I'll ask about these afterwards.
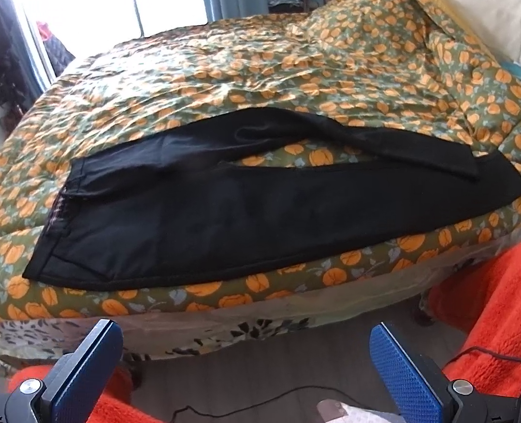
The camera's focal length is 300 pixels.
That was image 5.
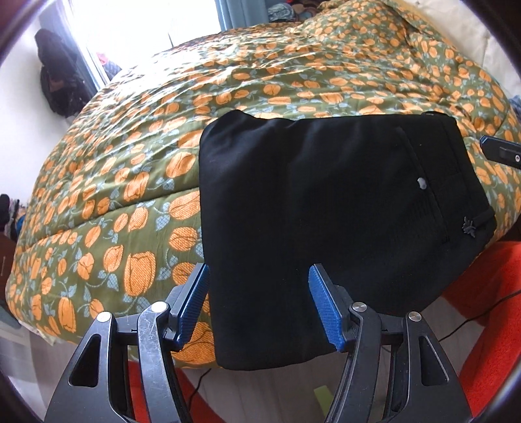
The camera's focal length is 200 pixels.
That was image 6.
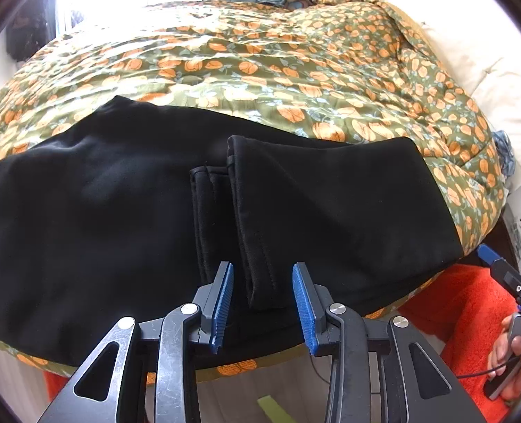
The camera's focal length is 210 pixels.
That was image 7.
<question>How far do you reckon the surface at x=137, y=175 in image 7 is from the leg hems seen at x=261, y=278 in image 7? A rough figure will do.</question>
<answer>approximately 114 mm</answer>
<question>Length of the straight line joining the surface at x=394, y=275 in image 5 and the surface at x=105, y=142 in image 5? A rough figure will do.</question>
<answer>approximately 664 mm</answer>
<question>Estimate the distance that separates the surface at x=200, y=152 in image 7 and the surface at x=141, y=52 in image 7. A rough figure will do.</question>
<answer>approximately 331 mm</answer>
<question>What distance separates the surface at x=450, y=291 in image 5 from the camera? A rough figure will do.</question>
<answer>approximately 505 mm</answer>
